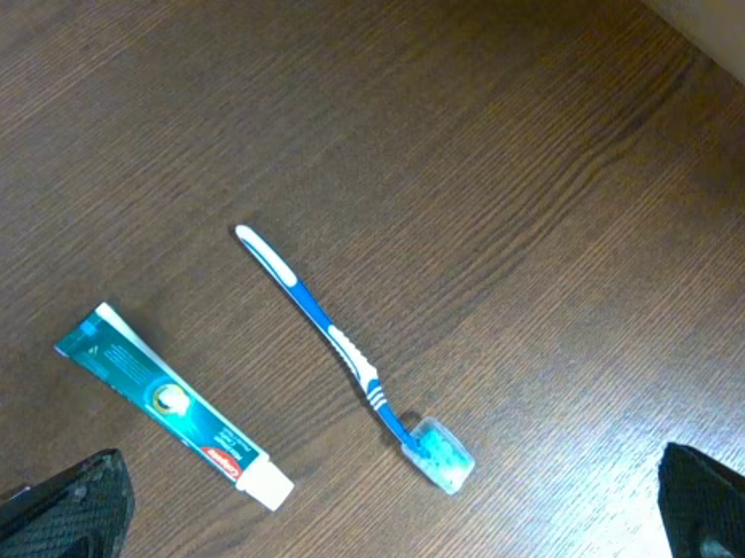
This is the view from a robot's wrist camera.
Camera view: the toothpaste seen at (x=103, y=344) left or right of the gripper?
Left.
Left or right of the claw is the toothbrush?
Right.
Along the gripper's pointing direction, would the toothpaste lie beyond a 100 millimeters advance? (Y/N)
Y.
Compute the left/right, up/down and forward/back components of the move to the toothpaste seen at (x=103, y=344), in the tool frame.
Left 148 millimeters, down 71 millimeters and forward 166 millimeters.
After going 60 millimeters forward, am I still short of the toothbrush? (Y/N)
Y.
